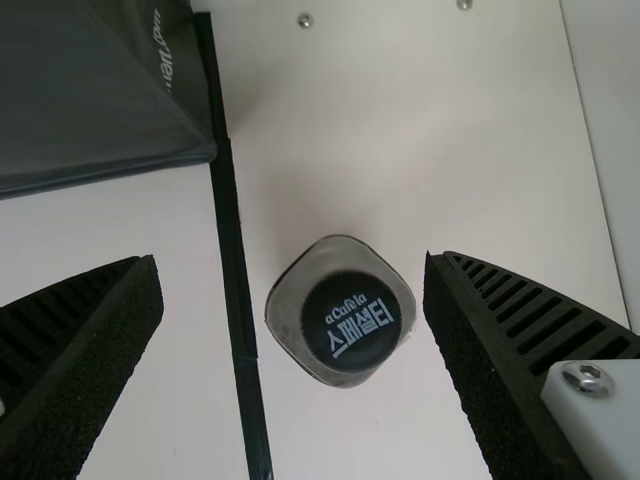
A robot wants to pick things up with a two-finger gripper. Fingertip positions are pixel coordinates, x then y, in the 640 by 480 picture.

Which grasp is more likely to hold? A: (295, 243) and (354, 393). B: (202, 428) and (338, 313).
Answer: A

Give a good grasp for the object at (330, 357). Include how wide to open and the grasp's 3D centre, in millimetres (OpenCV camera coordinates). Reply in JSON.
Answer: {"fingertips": [[276, 371], [398, 247]], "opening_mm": 78, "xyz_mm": [8, 31, 177]}

